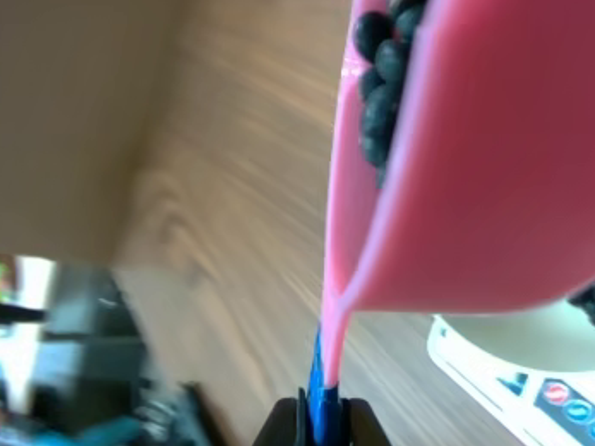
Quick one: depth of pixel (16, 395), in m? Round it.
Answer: Approximately 2.50 meters
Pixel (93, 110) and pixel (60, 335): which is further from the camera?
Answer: Pixel (60, 335)
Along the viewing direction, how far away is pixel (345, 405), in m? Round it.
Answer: Approximately 0.09 meters
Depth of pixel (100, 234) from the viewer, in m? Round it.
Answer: Approximately 0.98 meters
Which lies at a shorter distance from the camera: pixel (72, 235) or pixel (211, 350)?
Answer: Pixel (211, 350)
